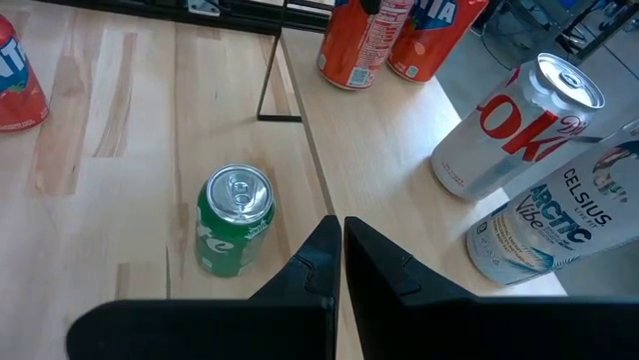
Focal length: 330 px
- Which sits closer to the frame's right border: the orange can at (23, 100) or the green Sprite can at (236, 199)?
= the green Sprite can
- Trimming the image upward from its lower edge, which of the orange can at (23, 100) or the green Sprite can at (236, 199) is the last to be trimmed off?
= the orange can
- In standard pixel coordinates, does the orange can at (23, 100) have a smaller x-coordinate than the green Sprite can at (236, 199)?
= yes
